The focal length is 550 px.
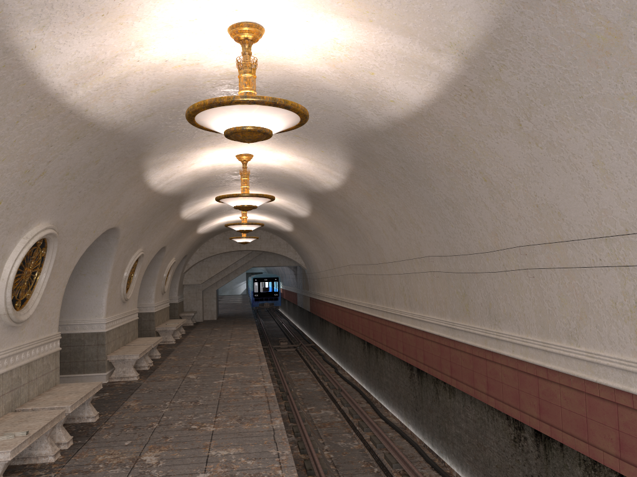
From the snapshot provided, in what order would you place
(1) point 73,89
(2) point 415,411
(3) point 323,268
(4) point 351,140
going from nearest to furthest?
(1) point 73,89, (4) point 351,140, (2) point 415,411, (3) point 323,268

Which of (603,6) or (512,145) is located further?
(512,145)

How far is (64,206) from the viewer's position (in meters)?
6.64

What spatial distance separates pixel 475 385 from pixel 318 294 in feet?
47.5

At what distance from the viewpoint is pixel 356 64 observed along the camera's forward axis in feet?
16.5

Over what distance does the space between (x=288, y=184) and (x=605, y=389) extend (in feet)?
26.6

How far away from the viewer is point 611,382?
14.6ft

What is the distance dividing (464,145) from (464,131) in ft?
0.79

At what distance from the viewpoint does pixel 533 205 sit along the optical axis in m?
4.98

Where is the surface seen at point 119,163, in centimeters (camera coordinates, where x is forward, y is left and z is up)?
(704, 254, 96)

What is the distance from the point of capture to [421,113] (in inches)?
213

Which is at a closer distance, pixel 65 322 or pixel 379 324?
pixel 65 322

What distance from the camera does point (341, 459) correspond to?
361 inches

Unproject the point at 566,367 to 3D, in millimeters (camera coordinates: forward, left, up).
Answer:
(5069, -2278, -1192)

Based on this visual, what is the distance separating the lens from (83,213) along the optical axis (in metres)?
7.43

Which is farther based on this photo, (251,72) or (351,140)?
(351,140)

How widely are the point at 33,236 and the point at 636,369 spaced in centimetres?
594

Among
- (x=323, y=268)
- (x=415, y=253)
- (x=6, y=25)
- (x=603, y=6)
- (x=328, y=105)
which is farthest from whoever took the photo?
(x=323, y=268)

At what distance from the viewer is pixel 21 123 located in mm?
4506

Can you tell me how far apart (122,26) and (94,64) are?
1.72 ft

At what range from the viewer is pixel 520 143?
457 centimetres

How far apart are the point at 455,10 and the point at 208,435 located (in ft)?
18.2

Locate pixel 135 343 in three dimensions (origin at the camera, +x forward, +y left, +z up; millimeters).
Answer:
(12649, 4186, -2403)
